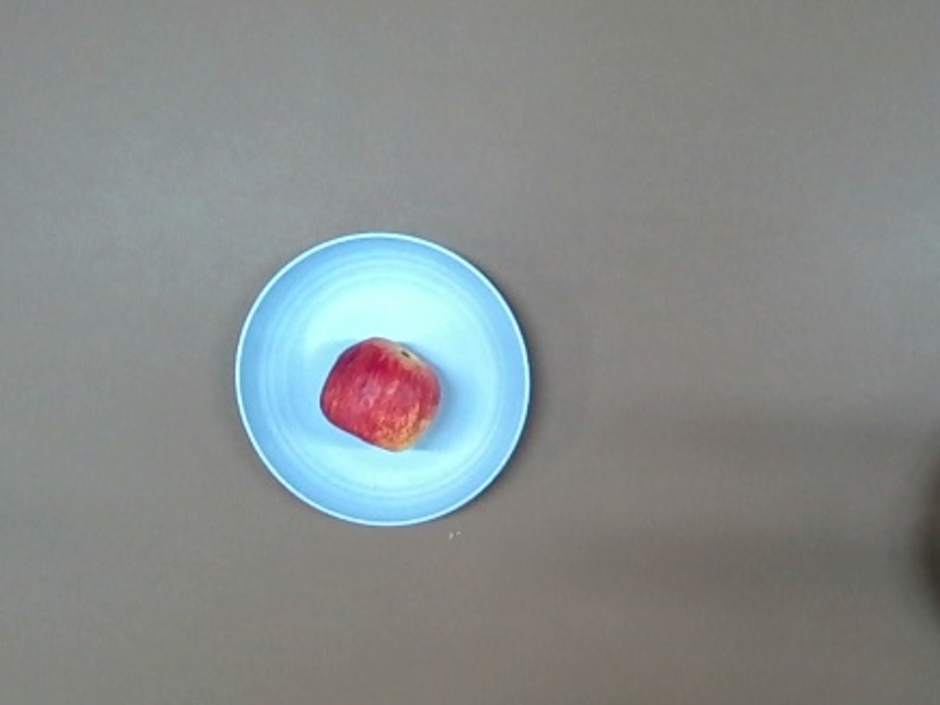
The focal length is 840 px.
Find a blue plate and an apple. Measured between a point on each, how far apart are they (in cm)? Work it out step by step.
Blue plate: pixel (396, 286), depth ~ 57.2 cm
Apple: pixel (383, 392), depth ~ 52.1 cm
Difference across the image ~ 7.7 cm
Depth difference = 57.2 - 52.1 = 5.1 cm
Straight-line distance = sqrt(difference across the image**2 + depth difference**2) = sqrt(7.7**2 + 5.1**2) = 9.2 cm
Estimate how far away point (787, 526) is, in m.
0.619
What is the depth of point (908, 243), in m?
0.583
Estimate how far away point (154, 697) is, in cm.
63.1
